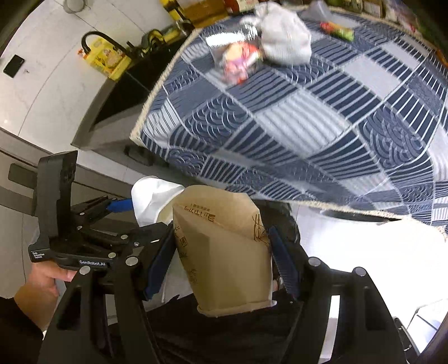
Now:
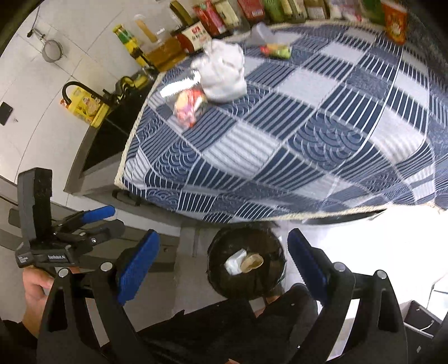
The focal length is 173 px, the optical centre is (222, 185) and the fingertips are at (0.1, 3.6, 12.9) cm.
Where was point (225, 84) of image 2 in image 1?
[291, 45]
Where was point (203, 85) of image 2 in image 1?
[264, 40]
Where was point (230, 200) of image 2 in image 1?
[260, 175]
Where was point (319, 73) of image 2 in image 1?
[382, 67]
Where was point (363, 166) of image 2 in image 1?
[413, 175]
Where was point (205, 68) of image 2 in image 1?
[272, 22]
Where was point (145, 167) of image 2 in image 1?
[173, 121]
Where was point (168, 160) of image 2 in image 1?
[205, 117]
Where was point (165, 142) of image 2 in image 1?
[202, 96]
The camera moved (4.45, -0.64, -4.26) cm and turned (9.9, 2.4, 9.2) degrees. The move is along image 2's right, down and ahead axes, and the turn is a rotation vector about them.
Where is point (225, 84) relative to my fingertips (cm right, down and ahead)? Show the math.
Same point in image 1: (291, 45)
Lens distortion: too large to triangulate
Depth by eye ≈ 20.9 cm
Right of the camera ≈ 0.5 cm
Down from the camera ≈ -14.0 cm
Offset = (right, down, depth) − fingertips = (0.5, -14.0, 20.9) − (0.1, 3.6, 12.9) = (0.4, -17.6, 8.0) cm
Between the fingers? no
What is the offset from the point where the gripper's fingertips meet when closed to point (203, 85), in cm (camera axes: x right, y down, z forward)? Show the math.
Same point in image 1: (264, 40)
Lens distortion: too large to triangulate
Depth by eye ≈ 21.8 cm
Right of the camera ≈ -2.7 cm
Down from the camera ≈ -14.5 cm
Offset = (right, down, depth) − fingertips = (-2.7, -14.5, 21.8) − (0.1, 3.6, 12.9) = (-2.8, -18.1, 8.9) cm
Between the fingers? no
